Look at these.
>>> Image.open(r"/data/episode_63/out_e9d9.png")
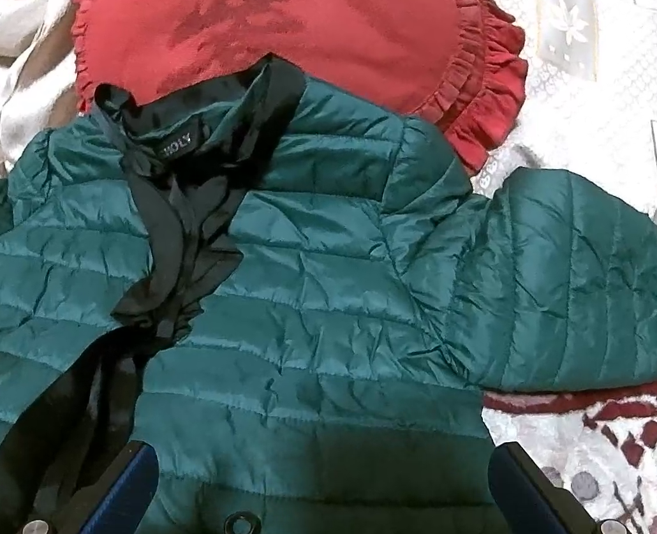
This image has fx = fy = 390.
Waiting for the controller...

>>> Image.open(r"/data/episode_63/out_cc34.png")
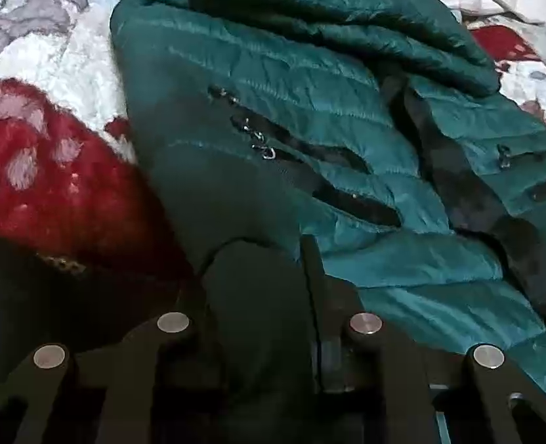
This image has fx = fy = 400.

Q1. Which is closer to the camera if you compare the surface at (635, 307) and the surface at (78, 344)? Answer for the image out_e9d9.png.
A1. The surface at (78, 344).

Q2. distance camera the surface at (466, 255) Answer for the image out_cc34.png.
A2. 0.225 metres.

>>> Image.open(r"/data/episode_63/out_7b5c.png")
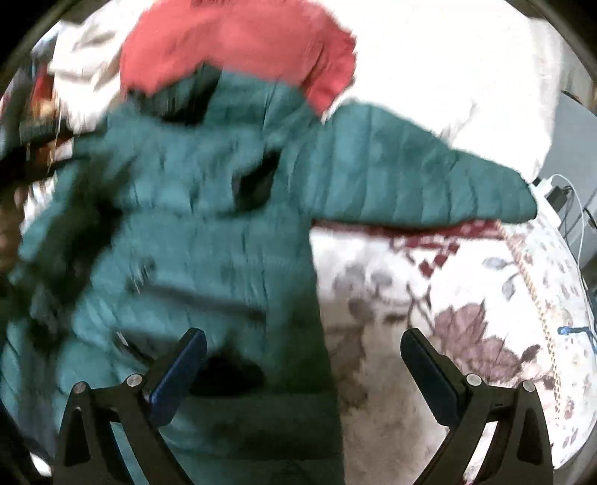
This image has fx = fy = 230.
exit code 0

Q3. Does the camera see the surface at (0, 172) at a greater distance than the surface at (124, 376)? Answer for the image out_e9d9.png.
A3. Yes.

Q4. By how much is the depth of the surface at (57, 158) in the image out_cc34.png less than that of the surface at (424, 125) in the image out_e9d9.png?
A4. 0.097 metres.

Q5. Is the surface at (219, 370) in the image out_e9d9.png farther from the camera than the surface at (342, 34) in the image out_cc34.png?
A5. No.

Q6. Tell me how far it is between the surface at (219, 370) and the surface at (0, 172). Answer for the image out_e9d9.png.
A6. 0.410 metres.

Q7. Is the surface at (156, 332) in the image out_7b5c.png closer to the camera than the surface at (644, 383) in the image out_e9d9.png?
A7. Yes.

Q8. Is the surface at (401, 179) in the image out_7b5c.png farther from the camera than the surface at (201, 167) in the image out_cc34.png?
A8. Yes.

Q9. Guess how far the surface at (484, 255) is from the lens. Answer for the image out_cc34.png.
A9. 0.228 metres.

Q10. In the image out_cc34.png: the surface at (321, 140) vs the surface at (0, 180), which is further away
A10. The surface at (321, 140).

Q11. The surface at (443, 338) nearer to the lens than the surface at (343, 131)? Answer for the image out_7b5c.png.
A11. Yes.

